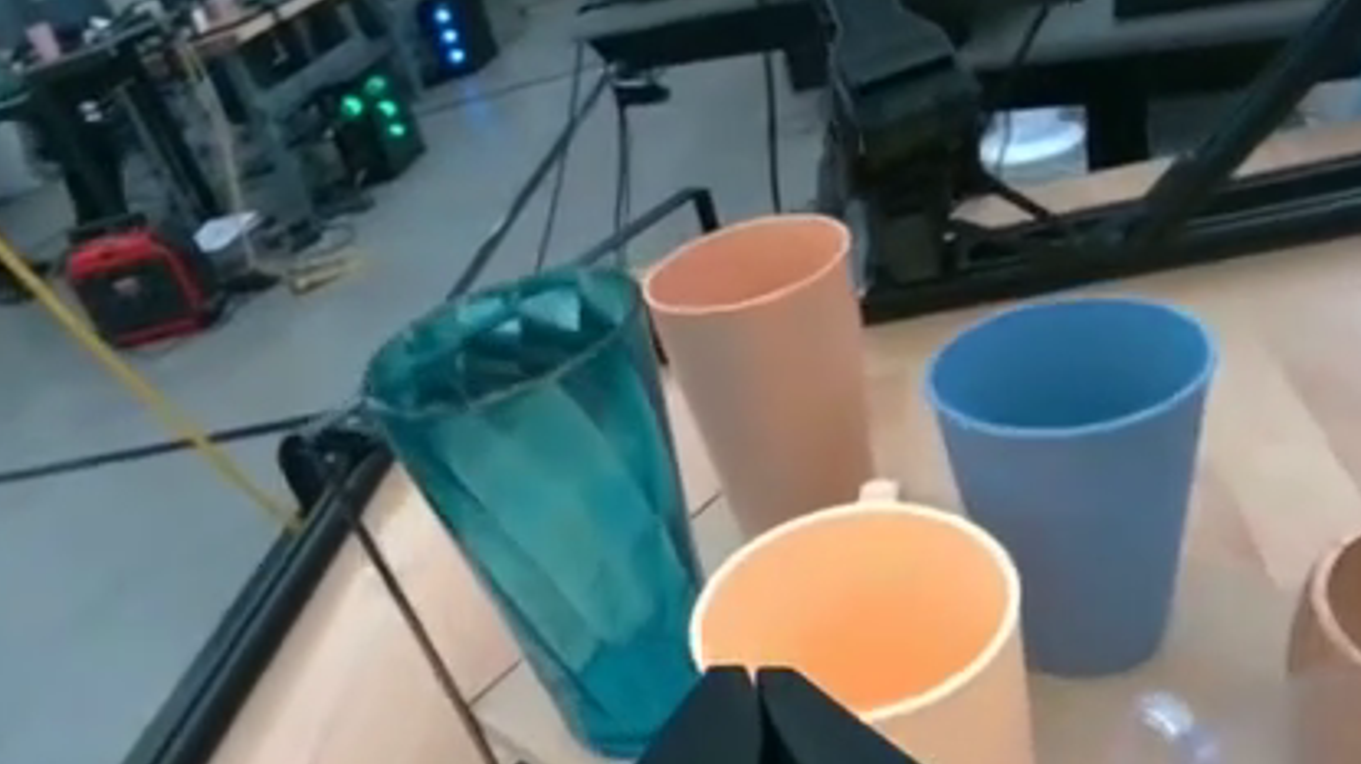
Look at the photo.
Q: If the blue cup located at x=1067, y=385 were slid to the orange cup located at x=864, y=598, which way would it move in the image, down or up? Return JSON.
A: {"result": "down"}
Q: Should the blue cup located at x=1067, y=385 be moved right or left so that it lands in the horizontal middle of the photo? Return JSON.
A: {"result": "left"}
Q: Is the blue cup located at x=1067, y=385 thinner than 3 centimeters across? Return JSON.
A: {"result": false}
